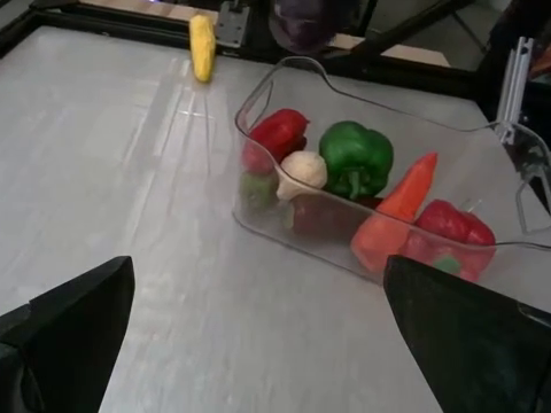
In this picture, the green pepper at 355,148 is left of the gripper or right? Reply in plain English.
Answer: From what I can see, right.
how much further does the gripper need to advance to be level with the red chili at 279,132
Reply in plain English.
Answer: That'd be 0.260m.
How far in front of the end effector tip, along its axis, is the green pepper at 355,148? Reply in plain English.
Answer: 0.244m or so.
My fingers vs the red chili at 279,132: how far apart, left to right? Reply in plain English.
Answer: Just about 0.040m right.
